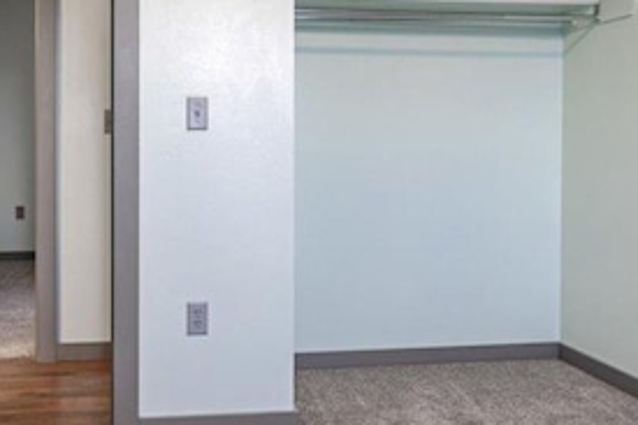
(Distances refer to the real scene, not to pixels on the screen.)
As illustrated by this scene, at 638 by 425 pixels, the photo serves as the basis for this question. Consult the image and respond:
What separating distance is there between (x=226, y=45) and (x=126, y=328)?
1.02 meters

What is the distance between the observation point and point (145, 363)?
2.47 metres

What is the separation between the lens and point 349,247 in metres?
3.34

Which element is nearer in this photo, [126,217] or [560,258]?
[126,217]

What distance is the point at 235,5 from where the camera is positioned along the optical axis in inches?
95.6

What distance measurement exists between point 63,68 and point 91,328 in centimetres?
123

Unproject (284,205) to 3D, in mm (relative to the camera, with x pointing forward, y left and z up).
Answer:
(2544, 129, 28)

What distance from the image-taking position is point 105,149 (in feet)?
10.9

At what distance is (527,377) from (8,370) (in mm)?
2267

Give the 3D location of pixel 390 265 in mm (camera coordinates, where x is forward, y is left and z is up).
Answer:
(3388, -310, -233)

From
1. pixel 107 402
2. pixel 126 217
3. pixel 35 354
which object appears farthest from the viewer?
pixel 35 354

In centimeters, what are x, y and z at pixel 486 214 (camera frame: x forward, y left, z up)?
(347, -75, 0)

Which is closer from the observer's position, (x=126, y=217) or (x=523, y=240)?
(x=126, y=217)

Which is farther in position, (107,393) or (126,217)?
(107,393)

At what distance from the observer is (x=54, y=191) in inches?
130

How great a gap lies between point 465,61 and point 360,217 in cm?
86

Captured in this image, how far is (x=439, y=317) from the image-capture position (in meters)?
3.47

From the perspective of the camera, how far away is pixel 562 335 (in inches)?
141

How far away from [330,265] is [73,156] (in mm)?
1287

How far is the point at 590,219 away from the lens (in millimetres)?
3350

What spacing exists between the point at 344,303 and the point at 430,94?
3.35ft

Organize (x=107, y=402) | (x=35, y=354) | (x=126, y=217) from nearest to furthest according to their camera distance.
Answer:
(x=126, y=217), (x=107, y=402), (x=35, y=354)

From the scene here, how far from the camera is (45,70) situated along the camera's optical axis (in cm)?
325
